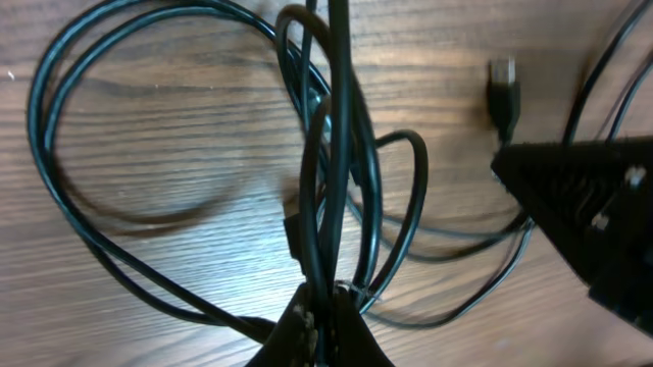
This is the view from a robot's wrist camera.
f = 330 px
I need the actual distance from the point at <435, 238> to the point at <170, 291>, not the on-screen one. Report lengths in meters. Roughly 0.170m in a straight line.
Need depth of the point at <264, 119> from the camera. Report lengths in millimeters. Roughly 170mm.
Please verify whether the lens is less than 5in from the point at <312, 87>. no
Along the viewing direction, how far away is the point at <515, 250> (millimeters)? 258mm or so.
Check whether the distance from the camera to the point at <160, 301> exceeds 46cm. no
